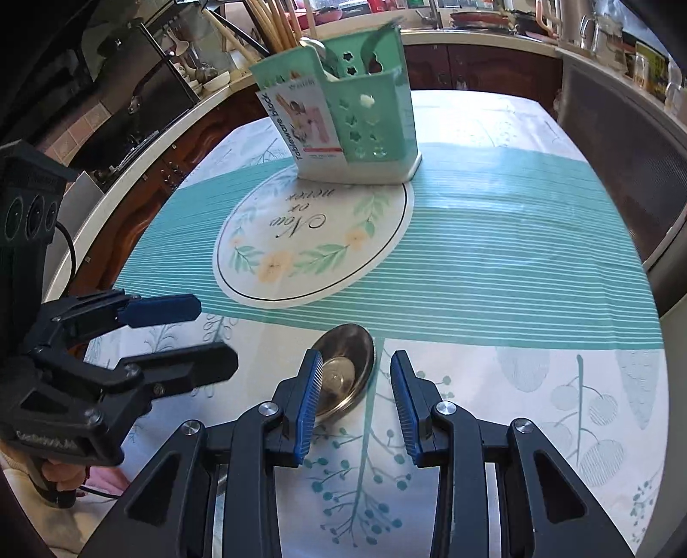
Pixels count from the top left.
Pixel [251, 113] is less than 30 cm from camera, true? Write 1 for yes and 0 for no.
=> 0
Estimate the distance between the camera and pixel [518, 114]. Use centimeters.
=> 27 cm.
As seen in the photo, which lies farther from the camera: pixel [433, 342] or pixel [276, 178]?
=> Pixel [276, 178].
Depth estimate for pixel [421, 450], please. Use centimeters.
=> 7 cm.
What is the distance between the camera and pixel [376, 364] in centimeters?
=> 15 cm.
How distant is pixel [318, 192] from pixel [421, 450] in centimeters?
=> 24 cm.
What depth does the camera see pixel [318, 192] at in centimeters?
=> 24 cm.
